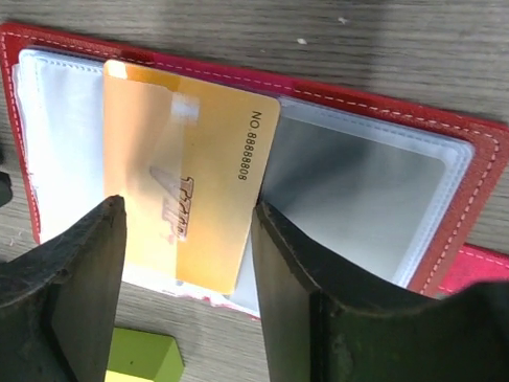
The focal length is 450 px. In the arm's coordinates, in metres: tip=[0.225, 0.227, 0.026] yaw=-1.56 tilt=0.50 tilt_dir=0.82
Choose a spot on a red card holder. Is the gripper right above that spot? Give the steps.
Red card holder: at (488, 135)
Going straight down, the gripper lands at: (197, 197)
Offset right in the picture ~ 0.079 m
Offset up in the picture ~ 0.037 m
Picture right, in the arm's axes = (cos(yaw), sin(yaw)) = (cos(-1.56), sin(-1.56)) = (0.011, -1.000)
Picture up, in the arm's axes = (-sin(yaw), cos(yaw)) = (1.000, 0.011)
Move = offset right * picture right + offset up * picture up = 0.079 * (0.011, -1.000) + 0.037 * (1.000, 0.011) = (0.038, -0.079) m
Target = tip + move = (0.225, 0.227) + (0.038, -0.079) = (0.263, 0.148) m
Distance to move = sqrt(0.038**2 + (-0.079)**2) = 0.088 m
Lined up (within 0.02 m)? 0.088 >= 0.02, so no
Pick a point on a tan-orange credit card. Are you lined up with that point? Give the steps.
Tan-orange credit card: at (189, 127)
Going straight down, the gripper lands at: (197, 197)
Offset right in the picture ~ -0.004 m
Offset up in the picture ~ 0.026 m
Picture right, in the arm's axes = (cos(yaw), sin(yaw)) = (cos(-1.56), sin(-1.56)) = (0.011, -1.000)
Picture up, in the arm's axes = (-sin(yaw), cos(yaw)) = (1.000, 0.011)
Move = offset right * picture right + offset up * picture up = -0.004 * (0.011, -1.000) + 0.026 * (1.000, 0.011) = (0.026, 0.004) m
Target = tip + move = (0.225, 0.227) + (0.026, 0.004) = (0.251, 0.231) m
Distance to move = sqrt(0.026**2 + 0.004**2) = 0.026 m
Lined up (within 0.02 m)? 0.026 >= 0.02, so no
